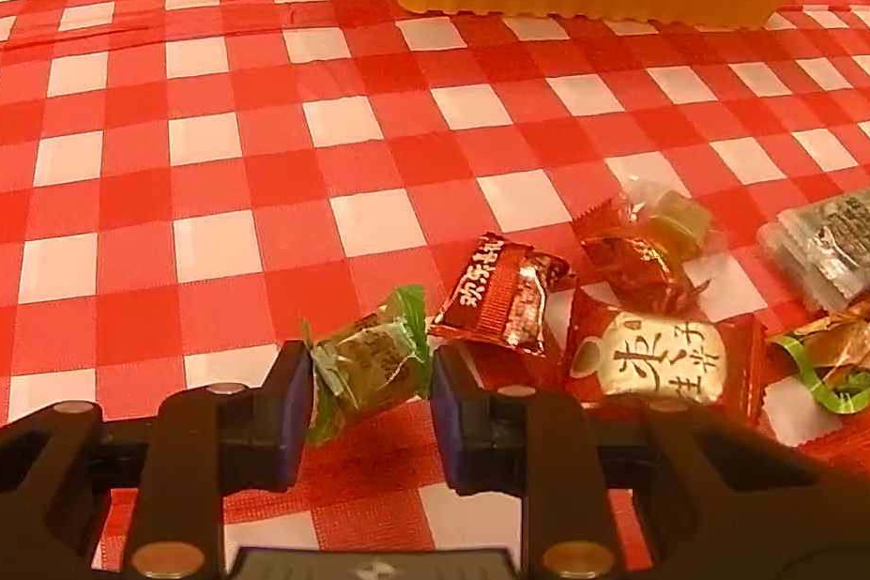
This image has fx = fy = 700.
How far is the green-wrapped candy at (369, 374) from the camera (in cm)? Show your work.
Real size ≈ 2.1 cm
Endpoints: (347, 327), (386, 410)
Apparent size = √((386 - 347)² + (410 - 327)²) = 92 px
Depth = focal length × real size / apparent size = 700 × 2.1 / 92 = 16.0 cm
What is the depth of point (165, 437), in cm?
8.4
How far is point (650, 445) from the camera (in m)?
0.086
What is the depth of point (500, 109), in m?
0.287
